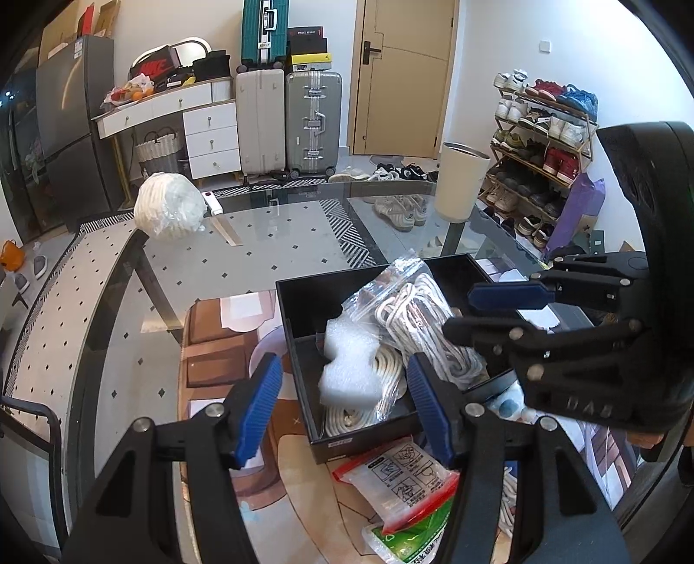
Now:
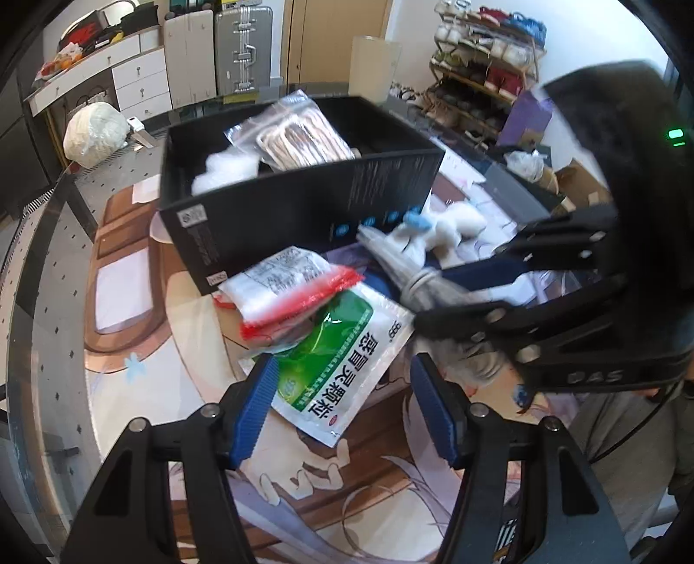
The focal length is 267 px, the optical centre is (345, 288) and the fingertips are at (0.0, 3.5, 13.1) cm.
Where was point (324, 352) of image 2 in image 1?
[432, 528]
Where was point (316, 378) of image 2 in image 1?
[424, 543]
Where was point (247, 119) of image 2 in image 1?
[365, 287]
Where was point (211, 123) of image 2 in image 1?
[325, 282]
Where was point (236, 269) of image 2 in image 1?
[356, 451]
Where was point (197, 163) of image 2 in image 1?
[311, 323]
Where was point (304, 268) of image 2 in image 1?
[431, 483]
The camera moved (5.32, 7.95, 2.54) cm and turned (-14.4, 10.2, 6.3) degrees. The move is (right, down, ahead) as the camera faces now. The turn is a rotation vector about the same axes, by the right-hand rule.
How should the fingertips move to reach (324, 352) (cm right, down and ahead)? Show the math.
Same point in image 1: (432, 528)
Lens distortion: too large to triangulate
Depth ≈ 12.4 cm
Right of the camera = (x - centre x) * depth / focal length = (324 - 345) * 12.4 / 267 = -1.0 cm
Down from the camera = (y - centre y) * depth / focal length = (352 - 288) * 12.4 / 267 = 3.0 cm
Offset = (right, down, depth) - fingertips = (-1.0, 3.0, 12.4) - (0.0, 3.5, 13.1) = (-1.0, -0.5, -0.7) cm
Would closing now pinch that exact spot? yes
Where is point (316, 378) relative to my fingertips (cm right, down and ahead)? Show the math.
Same point in image 1: (424, 543)
Lens distortion: too large to triangulate
Depth ≈ 12.1 cm
Right of the camera ≈ -1.4 cm
Down from the camera ≈ 4.3 cm
Offset = (right, down, depth) - fingertips = (-1.4, 4.3, 12.1) - (0.0, 3.5, 13.1) = (-1.4, 0.8, -1.0) cm
Would closing now pinch that exact spot? yes
